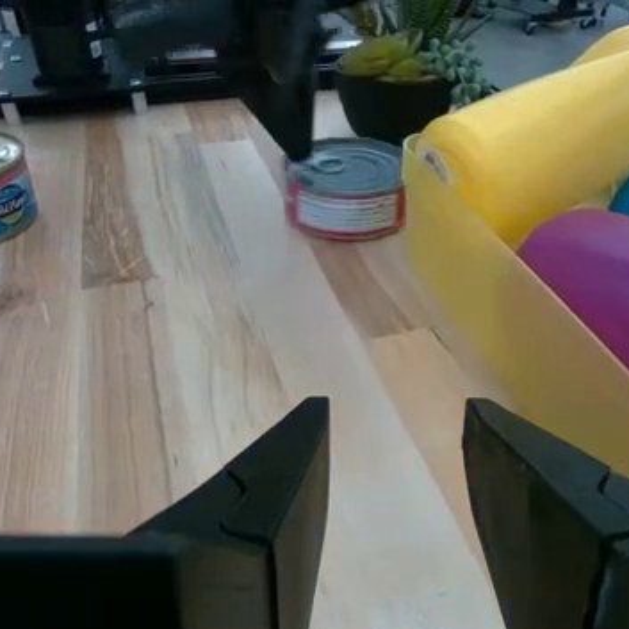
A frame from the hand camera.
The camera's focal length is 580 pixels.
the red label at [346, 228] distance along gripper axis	0.26 m
